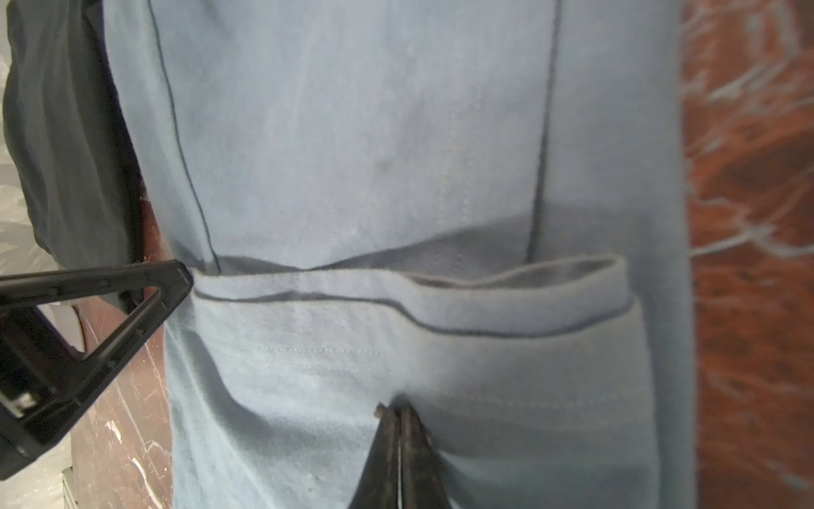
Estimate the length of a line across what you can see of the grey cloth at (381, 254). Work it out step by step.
Actual span ≈ 20.9 cm
Endpoints: (173, 254), (688, 254)
Apparent span = 688 - 173 = 515 px
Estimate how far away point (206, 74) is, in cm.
11.9
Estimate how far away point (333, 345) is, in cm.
10.7
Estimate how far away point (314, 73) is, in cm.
9.3
